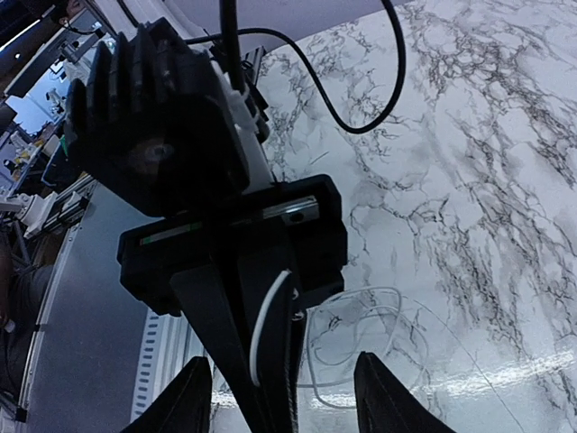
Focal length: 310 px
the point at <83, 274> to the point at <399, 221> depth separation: 0.243 metres
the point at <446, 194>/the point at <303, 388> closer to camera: the point at <303, 388>
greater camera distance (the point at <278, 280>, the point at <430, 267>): the point at <430, 267>
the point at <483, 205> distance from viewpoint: 0.246 metres
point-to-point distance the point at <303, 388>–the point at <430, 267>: 0.150 metres
